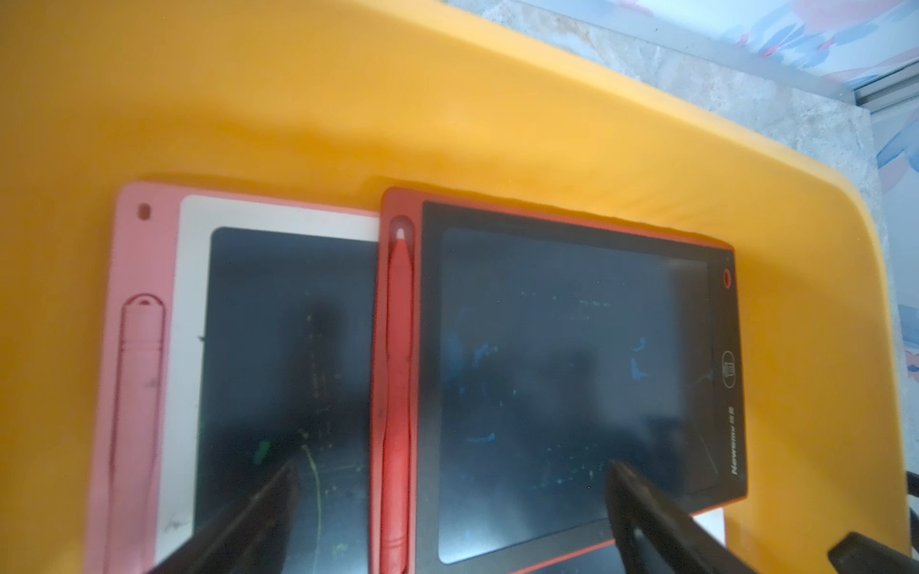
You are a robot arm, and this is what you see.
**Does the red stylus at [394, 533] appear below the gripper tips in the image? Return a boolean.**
True

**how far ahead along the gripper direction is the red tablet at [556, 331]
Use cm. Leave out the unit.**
5.7

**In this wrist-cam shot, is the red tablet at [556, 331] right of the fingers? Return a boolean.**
True

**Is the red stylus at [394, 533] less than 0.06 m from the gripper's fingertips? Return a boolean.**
True

